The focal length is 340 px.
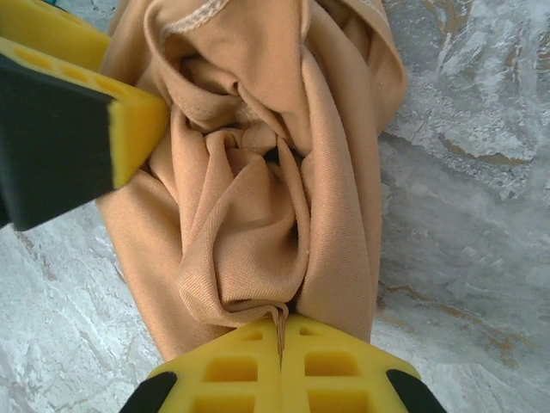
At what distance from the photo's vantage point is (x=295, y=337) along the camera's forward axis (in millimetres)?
78

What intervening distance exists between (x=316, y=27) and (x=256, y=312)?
0.281ft

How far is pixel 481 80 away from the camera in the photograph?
0.162 metres

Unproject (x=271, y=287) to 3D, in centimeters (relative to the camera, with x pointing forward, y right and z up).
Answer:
(8.3, -0.1, -2.0)

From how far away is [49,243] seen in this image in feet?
0.995

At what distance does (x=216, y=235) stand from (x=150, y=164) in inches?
2.36

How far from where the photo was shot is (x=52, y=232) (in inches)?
11.95

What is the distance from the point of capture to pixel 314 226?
9.0cm

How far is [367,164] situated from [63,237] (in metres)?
0.289

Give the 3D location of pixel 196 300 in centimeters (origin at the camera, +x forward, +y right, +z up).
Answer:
(8.2, -2.0, -2.3)

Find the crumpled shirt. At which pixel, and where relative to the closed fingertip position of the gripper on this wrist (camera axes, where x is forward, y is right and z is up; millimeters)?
(258, 198), offset (5, -6, 38)

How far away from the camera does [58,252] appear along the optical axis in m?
0.293

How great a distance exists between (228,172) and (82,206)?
0.241 meters

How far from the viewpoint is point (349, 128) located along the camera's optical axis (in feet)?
0.359

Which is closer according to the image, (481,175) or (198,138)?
(198,138)

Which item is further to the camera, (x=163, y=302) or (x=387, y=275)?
(x=387, y=275)

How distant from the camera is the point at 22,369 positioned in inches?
11.11

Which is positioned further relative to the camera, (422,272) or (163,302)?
(422,272)
